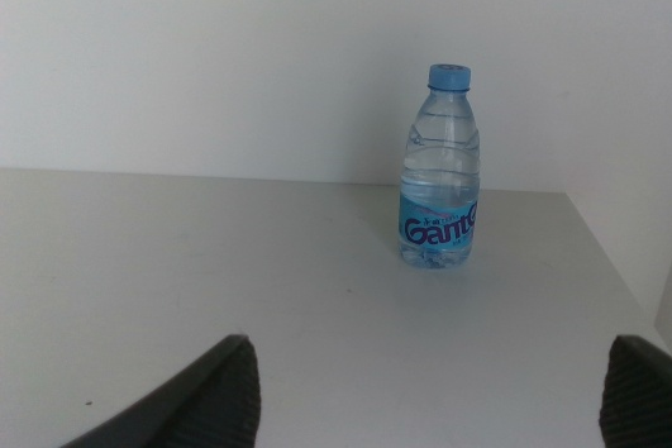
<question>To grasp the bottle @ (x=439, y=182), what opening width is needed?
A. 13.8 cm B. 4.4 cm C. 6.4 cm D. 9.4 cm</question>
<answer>C. 6.4 cm</answer>
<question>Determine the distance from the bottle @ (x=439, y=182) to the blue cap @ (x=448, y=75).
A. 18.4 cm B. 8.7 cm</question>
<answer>B. 8.7 cm</answer>
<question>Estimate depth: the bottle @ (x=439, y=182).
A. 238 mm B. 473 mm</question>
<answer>B. 473 mm</answer>
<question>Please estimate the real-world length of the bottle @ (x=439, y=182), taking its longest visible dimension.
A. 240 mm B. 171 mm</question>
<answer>B. 171 mm</answer>
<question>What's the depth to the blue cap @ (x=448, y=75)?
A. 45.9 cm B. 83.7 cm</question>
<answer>A. 45.9 cm</answer>
